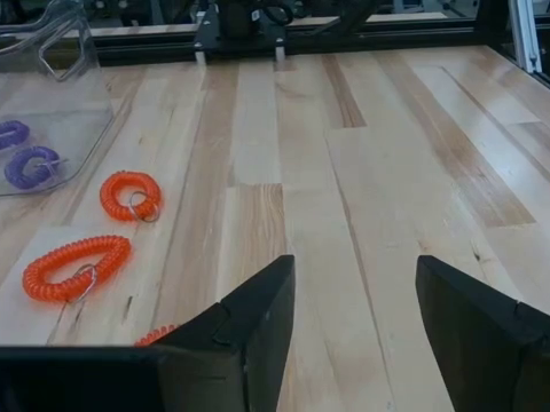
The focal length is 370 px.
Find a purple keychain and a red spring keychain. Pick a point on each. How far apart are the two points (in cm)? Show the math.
Purple keychain: pixel (25, 182), depth ≈ 29.3 cm
Red spring keychain: pixel (124, 179), depth ≈ 29.3 cm
Gap across the image ≈ 8.0 cm
Depth gap = 29.3 − 29.3 = 0.0 cm
Total distance = √(gap across the image² + depth gap²) = √(8.0² + 0.0²) = 8.0 cm
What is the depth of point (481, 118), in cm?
37.9
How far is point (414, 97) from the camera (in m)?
0.418
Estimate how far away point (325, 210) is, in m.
0.275
